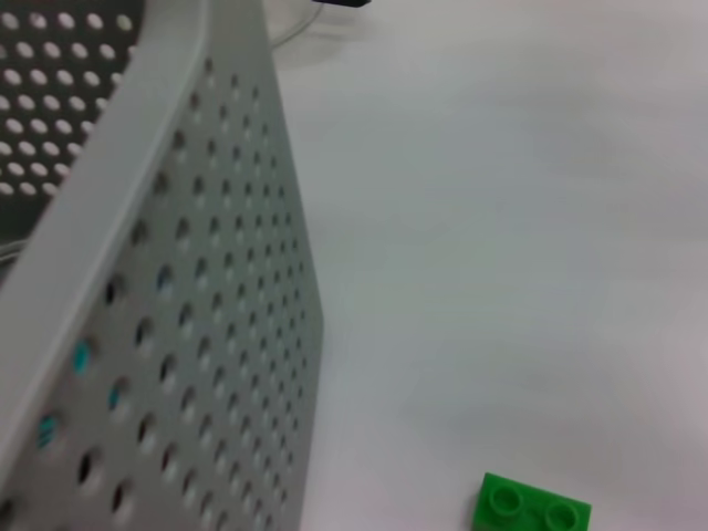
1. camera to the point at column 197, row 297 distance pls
117mm.
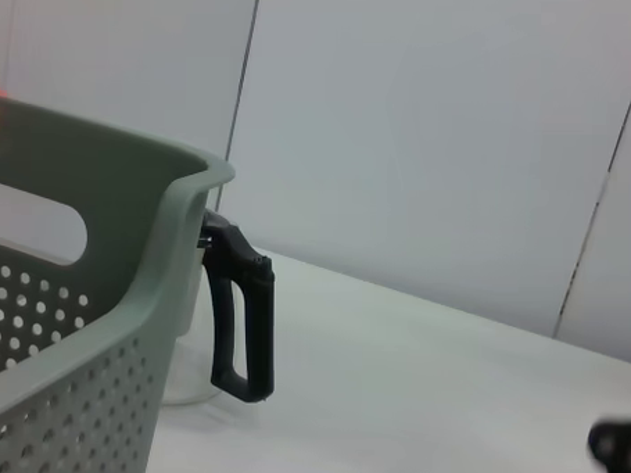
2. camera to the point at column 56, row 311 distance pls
352mm.
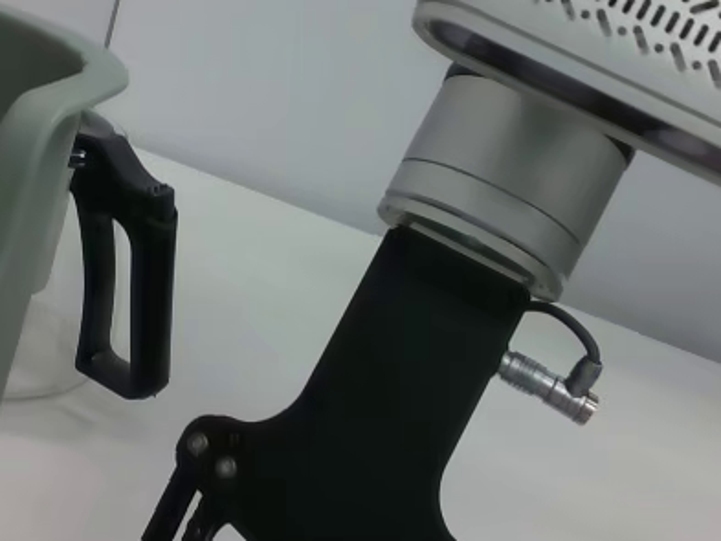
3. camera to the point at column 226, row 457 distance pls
291mm.
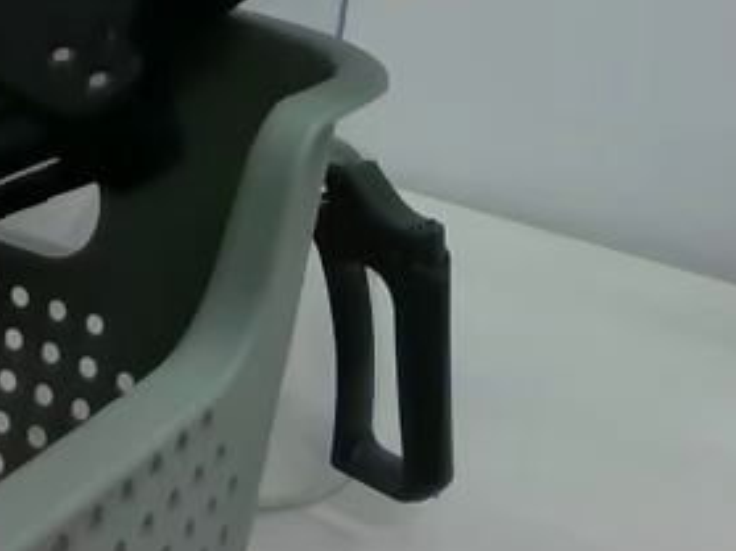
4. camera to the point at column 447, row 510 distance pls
563mm.
